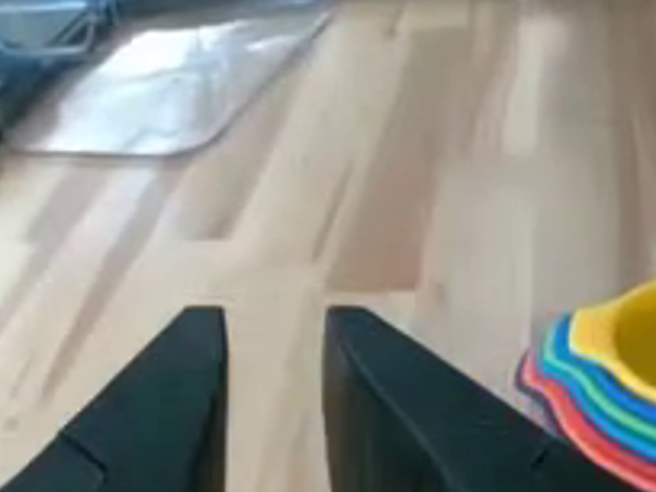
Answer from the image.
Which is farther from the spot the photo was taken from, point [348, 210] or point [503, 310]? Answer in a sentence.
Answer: Checking point [348, 210] against point [503, 310], the farther from the camera turns out to be point [348, 210].
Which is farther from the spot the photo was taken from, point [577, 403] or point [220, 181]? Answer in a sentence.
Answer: Checking point [577, 403] against point [220, 181], the farther from the camera turns out to be point [220, 181].
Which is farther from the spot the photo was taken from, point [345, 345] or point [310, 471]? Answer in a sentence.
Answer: Checking point [345, 345] against point [310, 471], the farther from the camera turns out to be point [310, 471].
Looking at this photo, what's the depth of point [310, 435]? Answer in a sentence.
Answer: Point [310, 435] is at a depth of 364 mm.
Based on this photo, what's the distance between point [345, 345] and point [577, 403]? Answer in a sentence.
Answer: The actual distance between point [345, 345] and point [577, 403] is close to 180 mm.
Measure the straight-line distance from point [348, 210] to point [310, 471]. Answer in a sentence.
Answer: The straight-line distance between point [348, 210] and point [310, 471] is 167 mm.
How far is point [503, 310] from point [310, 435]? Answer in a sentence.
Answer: Going straight from point [503, 310] to point [310, 435] covers 94 mm.
